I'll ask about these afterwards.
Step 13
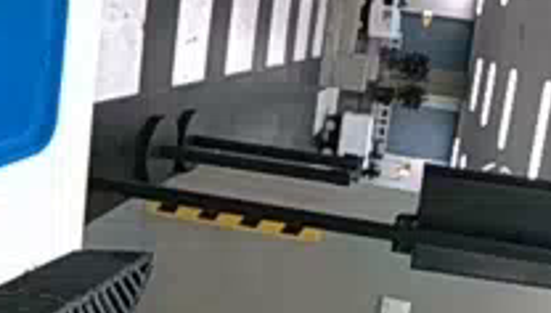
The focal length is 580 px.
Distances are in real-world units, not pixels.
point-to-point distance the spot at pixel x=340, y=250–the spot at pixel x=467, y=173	3.0 feet
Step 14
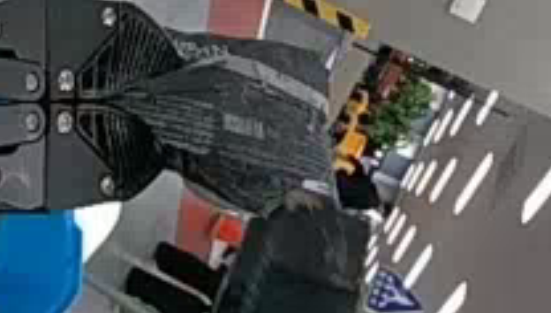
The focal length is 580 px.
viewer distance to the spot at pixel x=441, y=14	8.0 feet
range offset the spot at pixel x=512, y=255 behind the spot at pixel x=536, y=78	8.4 feet
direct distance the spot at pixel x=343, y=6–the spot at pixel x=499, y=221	12.3 feet
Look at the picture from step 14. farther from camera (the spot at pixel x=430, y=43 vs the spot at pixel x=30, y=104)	The spot at pixel x=430, y=43
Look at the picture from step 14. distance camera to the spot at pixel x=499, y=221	18.3 feet
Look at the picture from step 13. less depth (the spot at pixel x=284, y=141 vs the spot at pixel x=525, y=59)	The spot at pixel x=284, y=141
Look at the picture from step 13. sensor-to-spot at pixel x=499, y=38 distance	31.2 feet
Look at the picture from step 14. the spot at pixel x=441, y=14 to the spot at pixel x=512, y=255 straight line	10.7 feet
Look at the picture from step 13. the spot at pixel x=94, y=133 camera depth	7.1 feet
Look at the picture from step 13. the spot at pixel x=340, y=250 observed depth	8.2 feet
